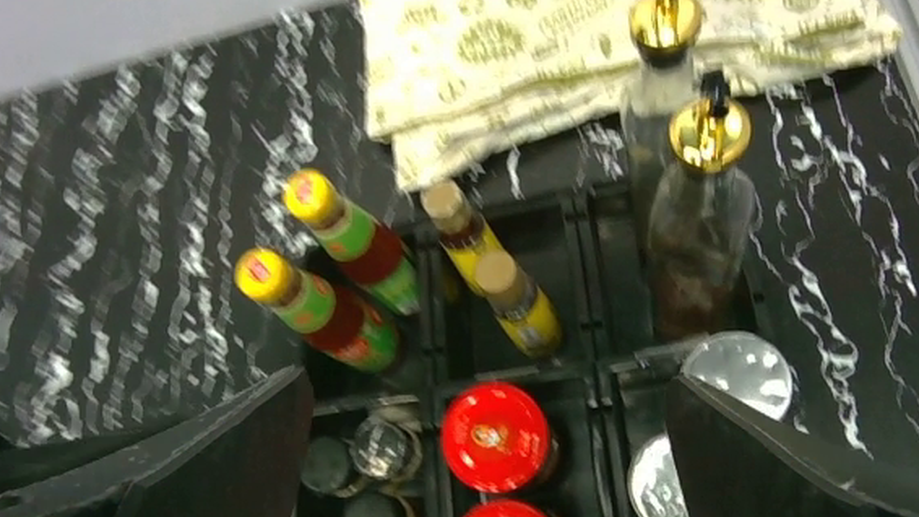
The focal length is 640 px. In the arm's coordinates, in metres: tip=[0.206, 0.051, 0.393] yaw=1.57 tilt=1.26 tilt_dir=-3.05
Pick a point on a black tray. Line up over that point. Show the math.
Black tray: at (599, 391)
Spot straight below the gripper: (612, 497)
Offset right in the picture ≈ -0.002 m
Offset up in the picture ≈ 0.071 m
Picture right, in the arm's axes = (cos(yaw), sin(yaw)) = (cos(1.57), sin(1.57)) = (0.001, 1.000)
Picture up, in the arm's axes = (-sin(yaw), cos(yaw)) = (-1.000, 0.001)
Move = offset right × picture right + offset up × picture up = -0.002 × (0.001, 1.000) + 0.071 × (-1.000, 0.001) = (-0.071, -0.002) m
Goal = tip + move = (0.206, 0.051) + (-0.071, -0.002) = (0.135, 0.049) m
Distance to move = √((-0.071)² + (-0.002)²) = 0.071 m
Lined up already (within 0.02 m)? 0.071 ≥ 0.02, so no
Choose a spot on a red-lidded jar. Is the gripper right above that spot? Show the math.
Red-lidded jar: at (499, 443)
Spot straight below the gripper: (612, 497)
Offset right in the picture ≈ -0.058 m
Offset up in the picture ≈ 0.028 m
Picture right, in the arm's axes = (cos(yaw), sin(yaw)) = (cos(1.57), sin(1.57)) = (0.001, 1.000)
Picture up, in the arm's axes = (-sin(yaw), cos(yaw)) = (-1.000, 0.001)
Move = offset right × picture right + offset up × picture up = -0.058 × (0.001, 1.000) + 0.028 × (-1.000, 0.001) = (-0.028, -0.058) m
Goal = tip + move = (0.206, 0.051) + (-0.028, -0.058) = (0.178, -0.007) m
Distance to move = √((-0.028)² + (-0.058)²) = 0.064 m
Lined up (within 0.02 m)? 0.064 ≥ 0.02, so no
